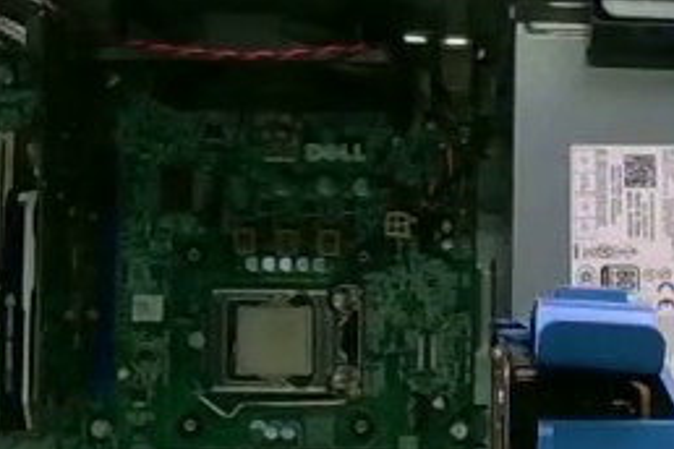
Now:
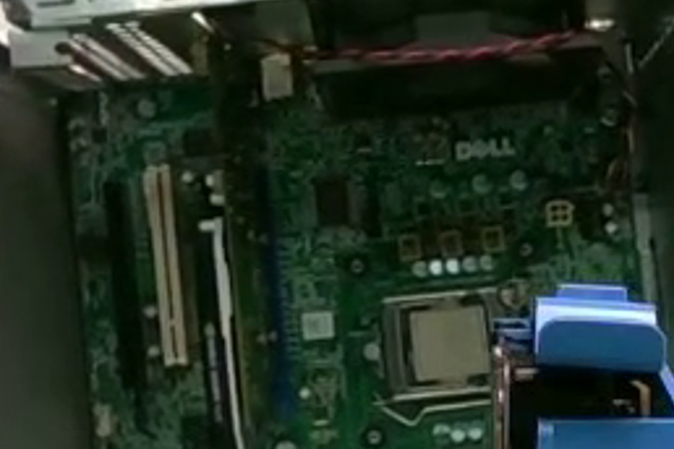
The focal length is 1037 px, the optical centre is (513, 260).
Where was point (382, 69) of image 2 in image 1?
[173, 61]
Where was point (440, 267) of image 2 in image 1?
[272, 264]
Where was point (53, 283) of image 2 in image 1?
out of view
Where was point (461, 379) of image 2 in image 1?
[280, 378]
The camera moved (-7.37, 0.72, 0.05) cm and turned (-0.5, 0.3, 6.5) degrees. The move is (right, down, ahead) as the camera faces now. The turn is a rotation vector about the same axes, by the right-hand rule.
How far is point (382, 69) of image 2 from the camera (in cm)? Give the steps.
Match in image 1: (173, 61)
Lens distortion: small
With the camera's turn undone = (173, 61) rotated by (0.5, -0.3, -6.5) degrees = (146, 91)
Shift in x = 146 - 382 = -236 px
Pixels from centre = 146 - 513 = -367 px
Depth = (focal length * move right - pixels from centre * move ahead) / shift = (1037 * (-7.37) - (-367) * 0.05) / (-236) = (-7642.69 - (-18.35)) / (-236) = -7624.34 / (-236) = 32.3 cm
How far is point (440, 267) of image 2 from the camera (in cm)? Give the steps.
Match in image 1: (272, 264)
Lens distortion: small
With the camera's turn undone = (272, 264) rotated by (0.5, -0.3, -6.5) degrees = (268, 283)
Shift in x = 268 - 440 = -172 px
Pixels from centre = 268 - 513 = -245 px
Depth = (focal length * move right - pixels from centre * move ahead) / shift = (1037 * (-7.37) - (-245) * 0.05) / (-172) = (-7642.69 - (-12.25)) / (-172) = -7630.44 / (-172) = 44.4 cm
